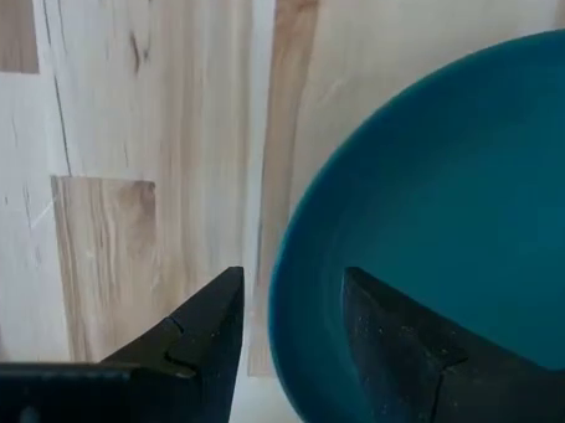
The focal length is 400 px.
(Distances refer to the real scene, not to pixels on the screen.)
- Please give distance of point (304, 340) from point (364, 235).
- About 51 mm
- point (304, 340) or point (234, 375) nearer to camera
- Point (234, 375)
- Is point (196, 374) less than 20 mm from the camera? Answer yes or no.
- No
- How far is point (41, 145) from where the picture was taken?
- About 159 mm
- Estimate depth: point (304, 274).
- About 162 mm
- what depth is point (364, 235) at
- About 169 mm
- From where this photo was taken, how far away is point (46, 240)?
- About 173 mm
